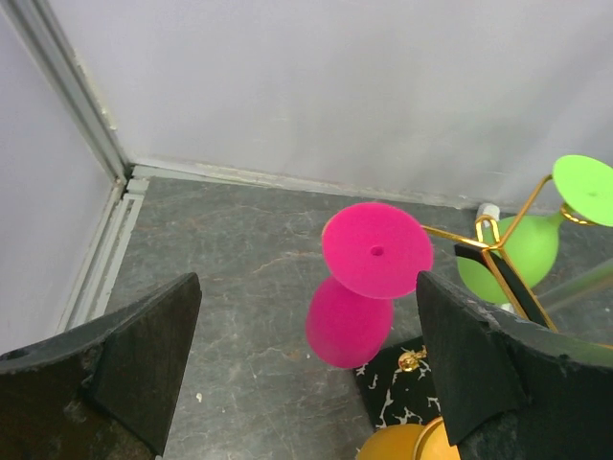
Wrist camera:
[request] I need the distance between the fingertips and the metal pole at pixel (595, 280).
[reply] 0.383 metres.
